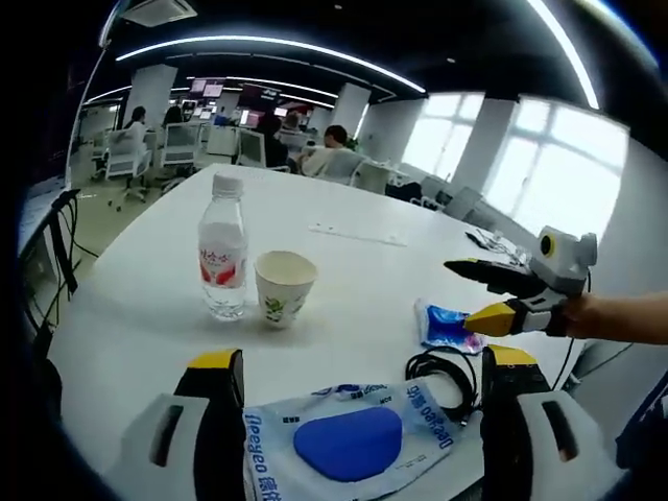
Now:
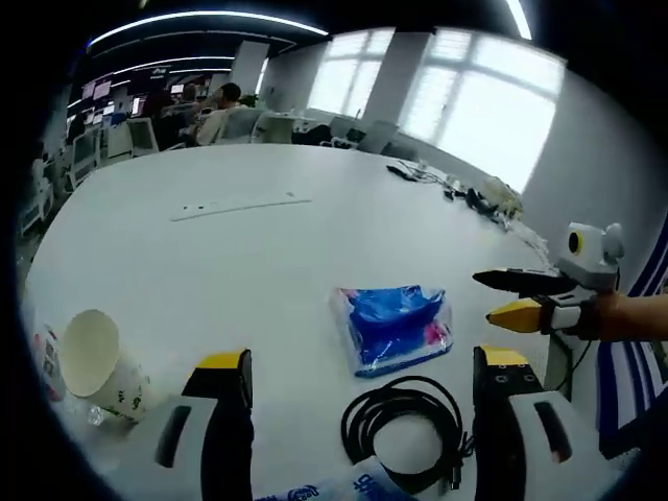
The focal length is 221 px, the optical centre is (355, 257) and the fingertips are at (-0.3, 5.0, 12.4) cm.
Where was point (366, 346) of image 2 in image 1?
[431, 331]
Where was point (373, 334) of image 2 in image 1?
[436, 326]
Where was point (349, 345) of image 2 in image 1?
[421, 328]
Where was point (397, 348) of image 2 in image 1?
[447, 339]
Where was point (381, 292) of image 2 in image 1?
[445, 310]
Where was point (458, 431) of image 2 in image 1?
[473, 393]
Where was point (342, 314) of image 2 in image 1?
[420, 311]
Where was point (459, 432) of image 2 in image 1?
[473, 394]
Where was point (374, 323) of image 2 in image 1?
[439, 319]
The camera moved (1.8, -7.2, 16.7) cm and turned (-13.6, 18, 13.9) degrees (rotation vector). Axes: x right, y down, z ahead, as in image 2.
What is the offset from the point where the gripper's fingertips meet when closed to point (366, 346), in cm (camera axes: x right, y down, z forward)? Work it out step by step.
Match in image 1: (431, 331)
Lens distortion: small
With the camera's turn undone = (431, 331) rotated by (13.6, -18, -13.9) degrees = (365, 263)
Disparity in y = 263 − 346 = -83 px
Pixels from centre = 263 − 257 = 6 px
Depth = (focal length × move down − pixels from centre × move ahead) ÷ disparity = (221 × (-7.2) − 6 × 16.7) ÷ (-83) = (-1591.2 − 100.2) ÷ (-83) = -1691.4 ÷ (-83) = 20.4 cm
Right of the camera ≈ 1.1 cm
Down from the camera ≈ 8.6 cm
From the fingertips = (right, down, depth) − fingertips = (1.1, 8.6, 20.4) − (-0.3, 5.0, 12.4) = (1.4, 3.6, 8.0) cm
Would closing now pinch that exact spot? no
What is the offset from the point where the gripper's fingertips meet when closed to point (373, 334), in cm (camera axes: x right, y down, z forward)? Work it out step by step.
Match in image 1: (436, 326)
Lens distortion: small
With the camera's turn undone = (436, 326) rotated by (13.6, -18, -13.9) degrees = (369, 258)
Disparity in y = 258 − 334 = -76 px
Pixels from centre = 258 − 257 = 1 px
Depth = (focal length × move down − pixels from centre × move ahead) ÷ disparity = (221 × (-7.2) − 1 × 16.7) ÷ (-76) = (-1591.2 − 16.7) ÷ (-76) = -1607.9 ÷ (-76) = 21.2 cm
Right of the camera ≈ 1.8 cm
Down from the camera ≈ 7.7 cm
From the fingertips = (right, down, depth) − fingertips = (1.8, 7.7, 21.2) − (-0.3, 5.0, 12.4) = (2.1, 2.7, 8.8) cm
Would closing now pinch that exact spot? no
